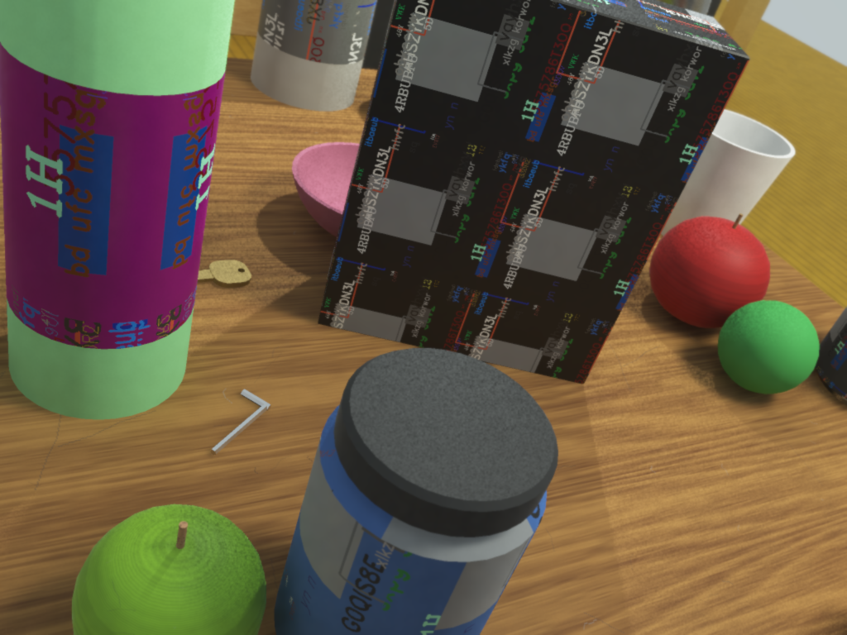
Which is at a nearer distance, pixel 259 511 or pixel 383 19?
pixel 259 511

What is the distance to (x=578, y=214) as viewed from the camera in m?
0.40

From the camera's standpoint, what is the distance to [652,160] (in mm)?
385

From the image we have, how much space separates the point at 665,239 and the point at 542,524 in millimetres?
242

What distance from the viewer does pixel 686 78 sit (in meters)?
0.36

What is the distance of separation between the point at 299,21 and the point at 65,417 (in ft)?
1.26

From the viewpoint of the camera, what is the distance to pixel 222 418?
372 millimetres

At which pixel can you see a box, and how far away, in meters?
[522, 172], 0.390 meters

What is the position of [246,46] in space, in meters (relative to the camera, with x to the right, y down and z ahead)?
(-0.551, -0.842, 2.557)

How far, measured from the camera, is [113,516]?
317 millimetres

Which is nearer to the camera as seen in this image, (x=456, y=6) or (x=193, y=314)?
(x=456, y=6)

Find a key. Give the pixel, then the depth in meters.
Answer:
[226,274], 0.454 meters

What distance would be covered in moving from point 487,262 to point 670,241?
0.17 metres

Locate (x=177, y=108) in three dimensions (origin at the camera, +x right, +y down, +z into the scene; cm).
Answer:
(-8.4, -7.1, 28.1)

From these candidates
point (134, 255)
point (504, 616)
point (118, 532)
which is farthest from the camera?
point (504, 616)

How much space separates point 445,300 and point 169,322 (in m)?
0.15

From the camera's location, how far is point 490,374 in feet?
0.87

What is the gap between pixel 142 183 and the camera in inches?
11.46

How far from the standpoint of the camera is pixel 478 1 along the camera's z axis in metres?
0.34
